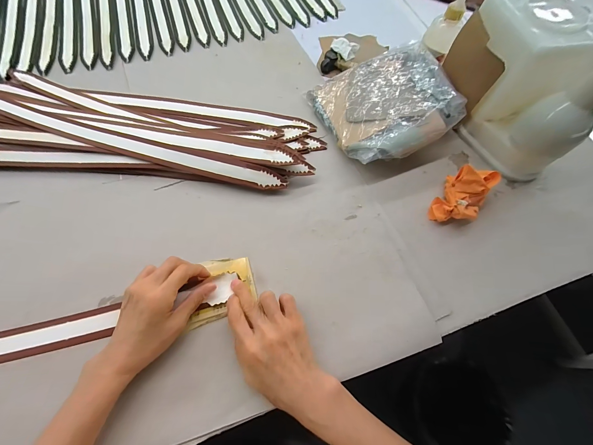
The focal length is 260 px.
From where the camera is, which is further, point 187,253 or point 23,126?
point 23,126

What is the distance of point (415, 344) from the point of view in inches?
12.60

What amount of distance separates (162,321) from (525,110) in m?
0.589

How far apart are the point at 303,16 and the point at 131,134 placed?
0.492 metres

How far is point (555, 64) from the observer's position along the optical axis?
0.360 m

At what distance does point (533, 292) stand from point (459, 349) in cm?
53.3

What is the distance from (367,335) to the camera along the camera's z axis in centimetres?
32.4

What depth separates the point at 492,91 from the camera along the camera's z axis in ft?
1.347

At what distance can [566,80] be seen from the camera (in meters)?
0.370

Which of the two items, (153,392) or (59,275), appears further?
(59,275)

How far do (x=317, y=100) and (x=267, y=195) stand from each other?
0.707 feet

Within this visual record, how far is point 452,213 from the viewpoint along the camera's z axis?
388mm

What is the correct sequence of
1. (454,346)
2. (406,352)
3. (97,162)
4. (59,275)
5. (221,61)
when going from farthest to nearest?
1. (454,346)
2. (221,61)
3. (97,162)
4. (59,275)
5. (406,352)

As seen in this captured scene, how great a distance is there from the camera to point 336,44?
21.06 inches

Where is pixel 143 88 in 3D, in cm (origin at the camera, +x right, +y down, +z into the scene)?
(-30.2, -26.4, 51.3)

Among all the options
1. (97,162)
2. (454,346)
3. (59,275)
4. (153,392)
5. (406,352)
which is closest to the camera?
(153,392)

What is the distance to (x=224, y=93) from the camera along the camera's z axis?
512 millimetres

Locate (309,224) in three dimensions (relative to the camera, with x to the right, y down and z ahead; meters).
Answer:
(0.019, 0.003, 0.393)

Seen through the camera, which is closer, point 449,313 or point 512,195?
point 449,313

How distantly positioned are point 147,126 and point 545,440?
163.7 centimetres

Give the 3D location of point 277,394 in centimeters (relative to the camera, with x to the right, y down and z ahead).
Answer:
(-2.0, 17.5, 26.5)

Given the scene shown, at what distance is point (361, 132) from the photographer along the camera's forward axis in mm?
426

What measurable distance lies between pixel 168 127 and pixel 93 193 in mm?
158
